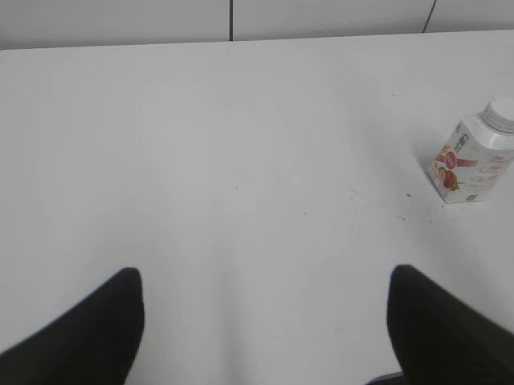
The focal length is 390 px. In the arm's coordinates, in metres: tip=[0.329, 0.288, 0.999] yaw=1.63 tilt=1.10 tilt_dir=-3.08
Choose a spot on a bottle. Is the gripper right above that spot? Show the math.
Bottle: at (470, 164)
Going straight down, the gripper lands: below the image
Error right in the image ≈ 0.204 m
Error up in the image ≈ 0.219 m
Image right, in the arm's axes = (cos(yaw), sin(yaw)) = (cos(1.63), sin(1.63)) = (-0.059, 0.998)
Image up, in the arm's axes = (-sin(yaw), cos(yaw)) = (-0.998, -0.059)
Move = error right * image right + error up * image up = 0.204 * (-0.059, 0.998) + 0.219 * (-0.998, -0.059) = (-0.231, 0.191) m
Goal = tip + move = (0.329, 0.288) + (-0.231, 0.191) = (0.098, 0.479) m
Distance to move = sqrt((-0.231)^2 + 0.191^2) = 0.300 m
Lined up (within 0.02 m)? 0.300 >= 0.02, so no
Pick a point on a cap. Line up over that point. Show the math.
Cap: at (499, 115)
Going straight down, the gripper lands: below the image
Error right in the image ≈ 0.213 m
Error up in the image ≈ 0.232 m
Image right, in the arm's axes = (cos(yaw), sin(yaw)) = (cos(1.63), sin(1.63)) = (-0.059, 0.998)
Image up, in the arm's axes = (-sin(yaw), cos(yaw)) = (-0.998, -0.059)
Move = error right * image right + error up * image up = 0.213 * (-0.059, 0.998) + 0.232 * (-0.998, -0.059) = (-0.244, 0.199) m
Goal = tip + move = (0.329, 0.288) + (-0.244, 0.199) = (0.085, 0.487) m
Distance to move = sqrt((-0.244)^2 + 0.199^2) = 0.315 m
Already lined up (within 0.02 m)? 0.315 >= 0.02, so no
